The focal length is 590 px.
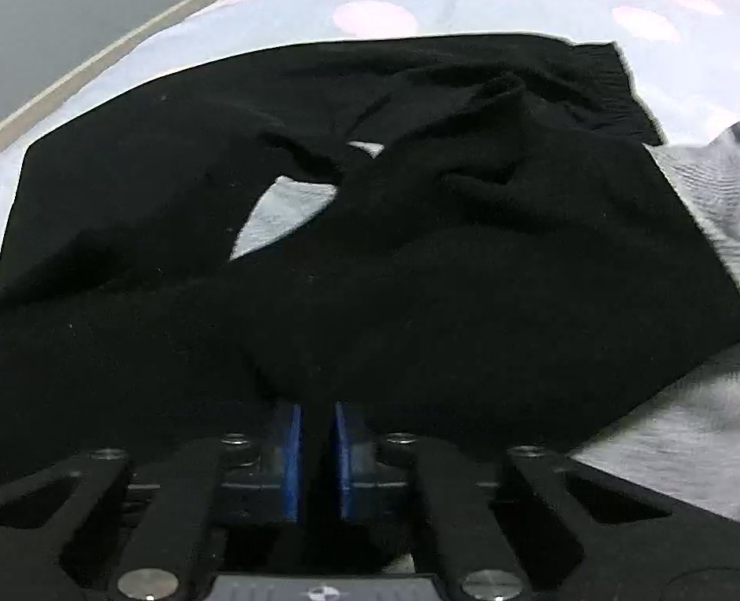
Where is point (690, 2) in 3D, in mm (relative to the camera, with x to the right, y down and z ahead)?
(382, -339, 551)

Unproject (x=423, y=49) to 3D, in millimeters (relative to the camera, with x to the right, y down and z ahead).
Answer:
(33, -148, 327)

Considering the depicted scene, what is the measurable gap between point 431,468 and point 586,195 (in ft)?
0.452

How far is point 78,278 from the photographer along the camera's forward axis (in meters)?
0.205

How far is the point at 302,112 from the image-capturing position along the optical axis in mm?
285

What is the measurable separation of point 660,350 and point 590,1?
1.485 ft

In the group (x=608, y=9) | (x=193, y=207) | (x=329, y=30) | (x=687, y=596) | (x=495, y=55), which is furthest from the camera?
(x=608, y=9)

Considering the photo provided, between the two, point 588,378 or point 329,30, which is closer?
point 588,378

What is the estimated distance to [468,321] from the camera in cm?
17.5

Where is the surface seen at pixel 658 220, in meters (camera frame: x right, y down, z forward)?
(0.101, -0.027, 0.188)

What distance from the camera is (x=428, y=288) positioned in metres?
0.181

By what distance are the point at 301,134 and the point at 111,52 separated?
1185 millimetres

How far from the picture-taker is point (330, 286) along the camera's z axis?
0.592ft

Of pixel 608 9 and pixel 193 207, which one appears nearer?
pixel 193 207

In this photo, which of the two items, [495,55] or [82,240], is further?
[495,55]

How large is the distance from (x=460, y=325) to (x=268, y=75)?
0.210 metres

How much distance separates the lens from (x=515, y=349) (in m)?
0.170

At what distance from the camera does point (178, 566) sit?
0.208 feet

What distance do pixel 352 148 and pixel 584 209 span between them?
0.366ft

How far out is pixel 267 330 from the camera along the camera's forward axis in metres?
0.173

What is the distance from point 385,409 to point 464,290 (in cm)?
4.6

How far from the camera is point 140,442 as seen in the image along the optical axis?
0.511 ft

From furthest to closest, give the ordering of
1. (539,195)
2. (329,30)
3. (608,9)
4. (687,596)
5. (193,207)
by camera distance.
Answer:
(608,9)
(329,30)
(193,207)
(539,195)
(687,596)
